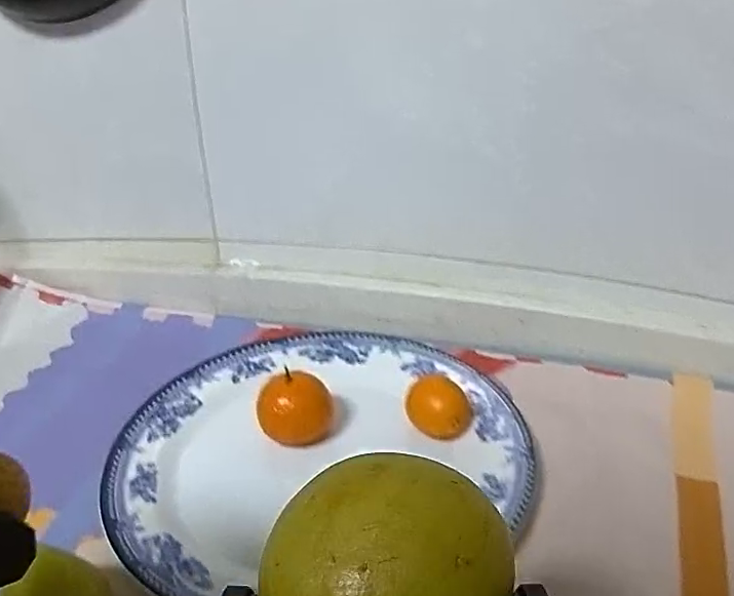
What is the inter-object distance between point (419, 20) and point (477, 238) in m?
0.136

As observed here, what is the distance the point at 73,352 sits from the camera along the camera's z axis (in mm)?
441

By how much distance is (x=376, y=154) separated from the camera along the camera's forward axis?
1.239ft

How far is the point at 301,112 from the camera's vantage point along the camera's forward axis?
0.379m

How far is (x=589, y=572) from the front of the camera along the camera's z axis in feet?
0.810

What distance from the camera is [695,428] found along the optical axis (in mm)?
324

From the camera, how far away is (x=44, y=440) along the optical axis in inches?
13.80

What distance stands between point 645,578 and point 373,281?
246 millimetres

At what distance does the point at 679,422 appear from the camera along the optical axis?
328 mm

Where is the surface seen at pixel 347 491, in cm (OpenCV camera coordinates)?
(-0.4, 3.5, 10.9)

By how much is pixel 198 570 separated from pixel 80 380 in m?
0.211

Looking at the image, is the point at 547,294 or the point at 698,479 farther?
the point at 547,294

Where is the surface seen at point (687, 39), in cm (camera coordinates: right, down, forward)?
(16.4, -14.5, 28.5)

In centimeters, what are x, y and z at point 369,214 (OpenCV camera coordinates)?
(0.1, -5.3, 39.8)

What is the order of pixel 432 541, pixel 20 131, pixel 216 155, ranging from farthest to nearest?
1. pixel 20 131
2. pixel 216 155
3. pixel 432 541

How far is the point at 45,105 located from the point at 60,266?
0.137 metres

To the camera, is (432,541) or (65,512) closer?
(432,541)

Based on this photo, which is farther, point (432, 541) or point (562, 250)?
point (562, 250)

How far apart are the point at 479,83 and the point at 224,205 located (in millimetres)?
192

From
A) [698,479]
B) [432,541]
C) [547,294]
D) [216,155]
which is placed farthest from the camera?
[216,155]

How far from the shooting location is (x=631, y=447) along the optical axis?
12.41 inches

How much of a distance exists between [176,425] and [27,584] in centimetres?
14.8

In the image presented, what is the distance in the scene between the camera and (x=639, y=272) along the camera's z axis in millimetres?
354
